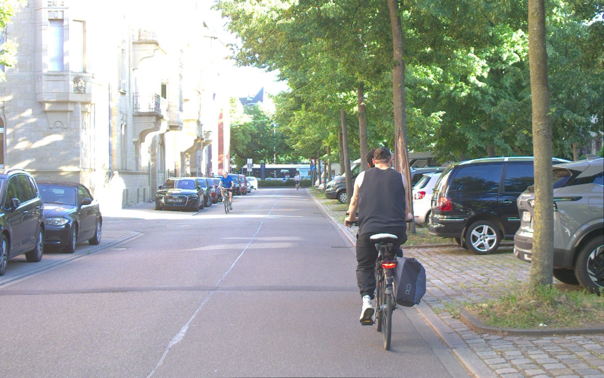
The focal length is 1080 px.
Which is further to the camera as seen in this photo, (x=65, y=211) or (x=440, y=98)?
(x=440, y=98)

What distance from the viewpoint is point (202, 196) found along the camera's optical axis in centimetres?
4722

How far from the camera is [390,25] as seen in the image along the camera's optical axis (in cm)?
2273

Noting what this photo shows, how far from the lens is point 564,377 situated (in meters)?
7.86

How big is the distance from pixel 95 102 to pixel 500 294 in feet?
101

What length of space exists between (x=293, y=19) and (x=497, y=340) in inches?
522

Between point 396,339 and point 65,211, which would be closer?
point 396,339

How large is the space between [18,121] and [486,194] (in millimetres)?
26039

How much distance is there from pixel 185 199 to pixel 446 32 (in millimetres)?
25486

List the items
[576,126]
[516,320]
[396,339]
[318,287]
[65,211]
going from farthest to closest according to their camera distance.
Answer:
[576,126], [65,211], [318,287], [516,320], [396,339]

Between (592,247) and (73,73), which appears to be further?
(73,73)

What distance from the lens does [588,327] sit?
9647 millimetres

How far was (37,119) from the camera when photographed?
41268 mm

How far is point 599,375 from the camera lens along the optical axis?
7.75 meters

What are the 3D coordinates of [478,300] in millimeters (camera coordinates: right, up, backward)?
(2051, -1307, -12376)

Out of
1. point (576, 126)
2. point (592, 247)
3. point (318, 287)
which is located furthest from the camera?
point (576, 126)

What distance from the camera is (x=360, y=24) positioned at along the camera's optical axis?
25603mm

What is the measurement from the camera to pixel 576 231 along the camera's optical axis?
12218 millimetres

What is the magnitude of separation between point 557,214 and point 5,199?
1067cm

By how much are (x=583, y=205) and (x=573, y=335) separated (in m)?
3.14

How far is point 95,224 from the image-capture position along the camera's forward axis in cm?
2297

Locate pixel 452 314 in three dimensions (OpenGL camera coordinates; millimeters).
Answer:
(1592, -1334, -11242)

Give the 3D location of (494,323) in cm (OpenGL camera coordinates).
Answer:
(182, -129, -1011)
